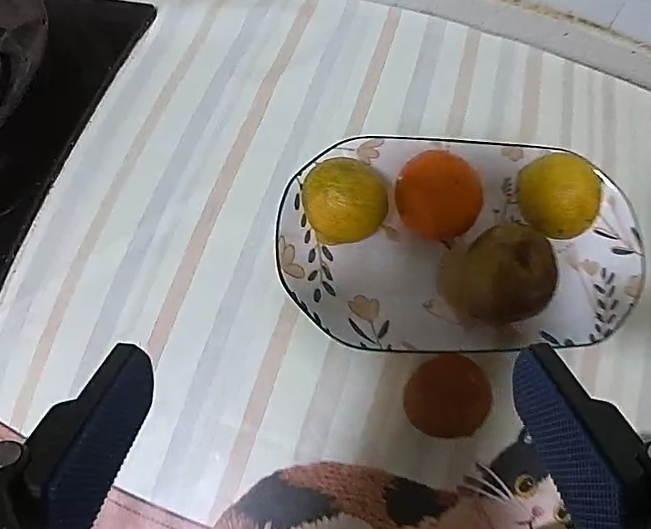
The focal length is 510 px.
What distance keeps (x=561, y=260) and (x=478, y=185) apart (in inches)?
3.75

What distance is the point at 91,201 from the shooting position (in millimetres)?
377

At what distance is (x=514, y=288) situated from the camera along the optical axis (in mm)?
296

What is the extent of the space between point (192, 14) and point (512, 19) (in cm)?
30.9

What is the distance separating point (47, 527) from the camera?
66mm

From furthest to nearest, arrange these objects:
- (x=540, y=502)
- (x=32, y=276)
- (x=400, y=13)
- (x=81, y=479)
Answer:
1. (x=400, y=13)
2. (x=32, y=276)
3. (x=540, y=502)
4. (x=81, y=479)

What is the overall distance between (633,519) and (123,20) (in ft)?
1.743

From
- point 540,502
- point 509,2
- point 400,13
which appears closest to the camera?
point 540,502

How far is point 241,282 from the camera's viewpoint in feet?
1.178

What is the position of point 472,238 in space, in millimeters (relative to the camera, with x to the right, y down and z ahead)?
(108, -18, 364)

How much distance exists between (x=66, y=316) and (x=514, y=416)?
33.2cm

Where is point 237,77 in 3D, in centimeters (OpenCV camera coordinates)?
(-7.7, -16.1, 41.6)

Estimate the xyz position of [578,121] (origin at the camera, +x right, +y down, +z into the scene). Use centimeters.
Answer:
(23.0, -12.5, 40.7)

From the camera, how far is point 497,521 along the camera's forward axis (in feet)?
1.001

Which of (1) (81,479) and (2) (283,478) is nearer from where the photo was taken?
(1) (81,479)

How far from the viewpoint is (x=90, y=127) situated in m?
0.399

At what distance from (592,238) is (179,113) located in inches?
13.94

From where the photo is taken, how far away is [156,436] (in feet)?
1.059

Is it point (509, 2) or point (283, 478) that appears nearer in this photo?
point (283, 478)

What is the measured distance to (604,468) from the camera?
0.074 m

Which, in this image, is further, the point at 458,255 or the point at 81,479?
the point at 458,255

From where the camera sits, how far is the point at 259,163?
15.34 inches

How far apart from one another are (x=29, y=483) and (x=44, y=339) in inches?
12.48
